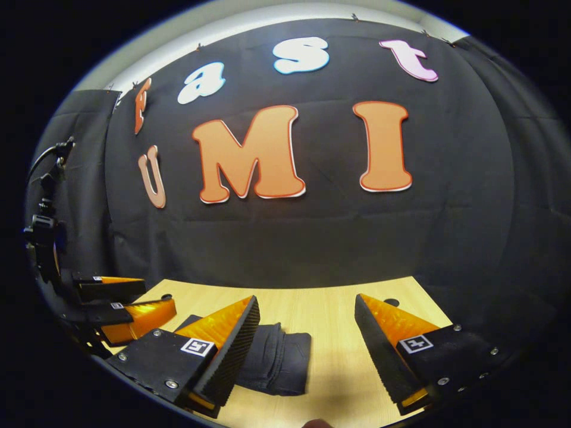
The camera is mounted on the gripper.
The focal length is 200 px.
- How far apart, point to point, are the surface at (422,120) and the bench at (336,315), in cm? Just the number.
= 72.3
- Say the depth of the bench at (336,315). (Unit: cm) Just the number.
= 46.1
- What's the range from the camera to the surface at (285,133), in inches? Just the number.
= 20.0
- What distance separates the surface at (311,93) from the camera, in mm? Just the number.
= 468
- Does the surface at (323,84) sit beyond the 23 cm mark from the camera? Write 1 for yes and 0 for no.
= 1
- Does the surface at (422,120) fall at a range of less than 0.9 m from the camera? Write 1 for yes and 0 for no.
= 1
